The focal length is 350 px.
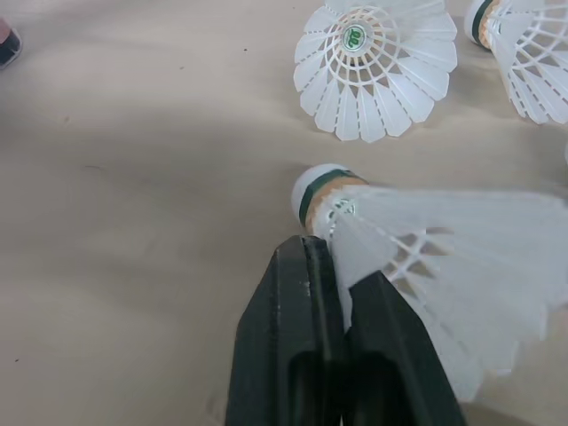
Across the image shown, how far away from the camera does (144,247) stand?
120 mm

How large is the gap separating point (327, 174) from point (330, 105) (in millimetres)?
51

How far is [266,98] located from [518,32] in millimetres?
121

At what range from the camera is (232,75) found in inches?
7.18

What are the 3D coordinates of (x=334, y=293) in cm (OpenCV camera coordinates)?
(1.0, 1.6, 6.8)

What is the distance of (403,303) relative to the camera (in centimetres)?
6.6

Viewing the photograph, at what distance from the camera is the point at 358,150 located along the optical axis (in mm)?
151

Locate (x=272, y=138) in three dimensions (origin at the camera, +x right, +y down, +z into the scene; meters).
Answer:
(-0.006, -0.033, 0.155)

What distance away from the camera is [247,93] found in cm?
17.4

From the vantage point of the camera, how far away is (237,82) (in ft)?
0.589

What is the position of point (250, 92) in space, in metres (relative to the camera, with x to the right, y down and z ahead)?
(-0.017, -0.060, 0.174)

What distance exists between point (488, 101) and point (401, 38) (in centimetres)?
5.7

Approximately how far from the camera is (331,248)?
86 millimetres

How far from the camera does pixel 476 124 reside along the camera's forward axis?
0.160 metres

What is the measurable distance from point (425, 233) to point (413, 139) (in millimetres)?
60

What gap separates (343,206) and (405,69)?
0.084m

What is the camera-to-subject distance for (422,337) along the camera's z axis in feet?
0.203
